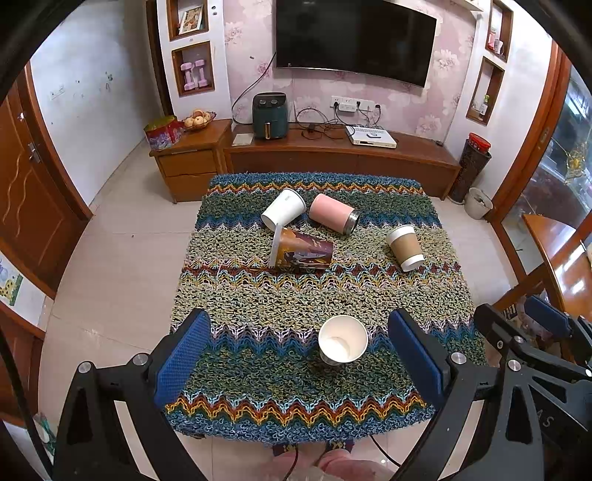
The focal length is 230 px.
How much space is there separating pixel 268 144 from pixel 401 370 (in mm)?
1366

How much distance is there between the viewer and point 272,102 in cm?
117.9

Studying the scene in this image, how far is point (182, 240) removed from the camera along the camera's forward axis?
4.338 feet

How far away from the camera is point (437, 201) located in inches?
63.31

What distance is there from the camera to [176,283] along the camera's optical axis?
3.759ft

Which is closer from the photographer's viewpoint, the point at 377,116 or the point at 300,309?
the point at 300,309

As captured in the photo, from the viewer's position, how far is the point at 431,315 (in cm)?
39.7

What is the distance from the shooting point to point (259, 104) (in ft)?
3.869

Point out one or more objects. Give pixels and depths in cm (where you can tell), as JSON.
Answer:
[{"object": "pink steel-rimmed tumbler", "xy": [333, 214], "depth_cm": 48.1}, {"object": "brown-sleeved paper coffee cup", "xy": [405, 247], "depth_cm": 43.1}, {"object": "air fryer", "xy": [269, 115], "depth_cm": 120.6}, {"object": "small white paper cup", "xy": [343, 344], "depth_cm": 36.6}, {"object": "wooden TV cabinet", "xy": [333, 155], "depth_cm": 135.2}, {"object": "clear lid", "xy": [275, 246]}]

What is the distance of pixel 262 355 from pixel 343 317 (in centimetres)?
15.7

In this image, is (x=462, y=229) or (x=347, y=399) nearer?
(x=347, y=399)

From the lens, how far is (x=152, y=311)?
103.2cm

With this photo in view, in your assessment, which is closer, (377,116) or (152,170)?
(377,116)

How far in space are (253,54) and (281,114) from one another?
1.708 feet

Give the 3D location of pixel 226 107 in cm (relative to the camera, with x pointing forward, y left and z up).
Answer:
(132.9, 49.3, 98.6)

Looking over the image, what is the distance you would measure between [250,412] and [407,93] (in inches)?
76.70

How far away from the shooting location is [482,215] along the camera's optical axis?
1.465 meters

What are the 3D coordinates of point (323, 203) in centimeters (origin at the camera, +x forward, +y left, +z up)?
(49.1, -5.8, 9.6)
